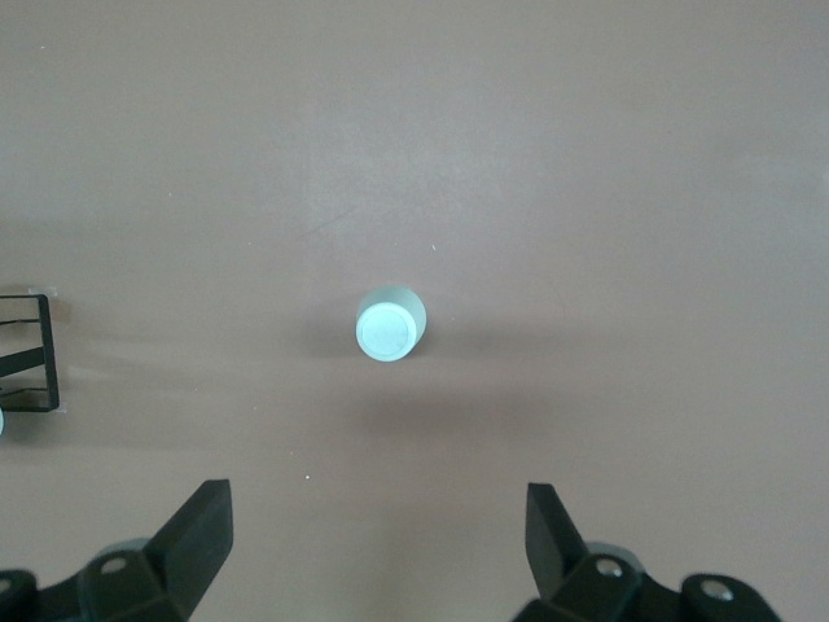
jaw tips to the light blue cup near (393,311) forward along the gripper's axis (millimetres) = 300
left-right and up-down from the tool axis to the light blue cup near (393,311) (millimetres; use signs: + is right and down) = (-9, -26)
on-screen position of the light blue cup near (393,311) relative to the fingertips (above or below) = above
